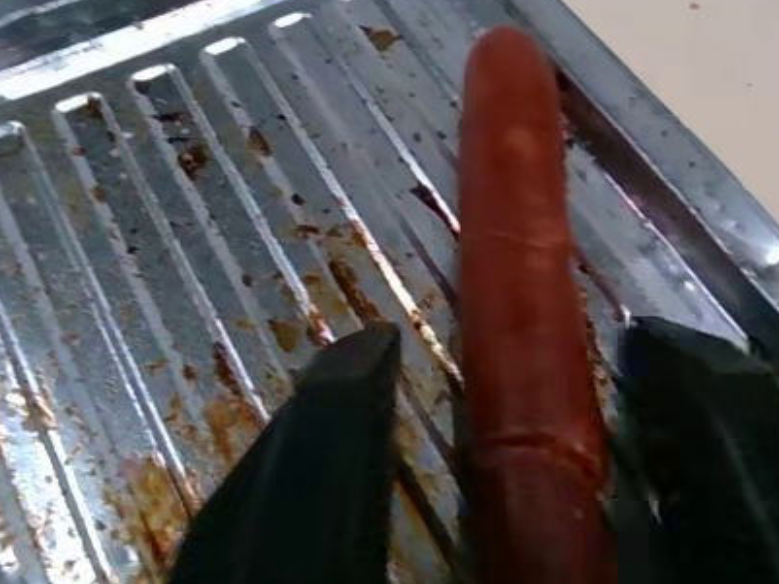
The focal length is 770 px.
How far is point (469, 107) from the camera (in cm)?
12.0
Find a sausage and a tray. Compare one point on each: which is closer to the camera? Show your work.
Sausage: pixel (535, 462), depth ~ 8.9 cm
Tray: pixel (164, 162), depth ~ 12.9 cm
Depths: 8.9 < 12.9
Closer: sausage
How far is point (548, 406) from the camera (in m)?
0.09
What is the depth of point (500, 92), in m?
0.12
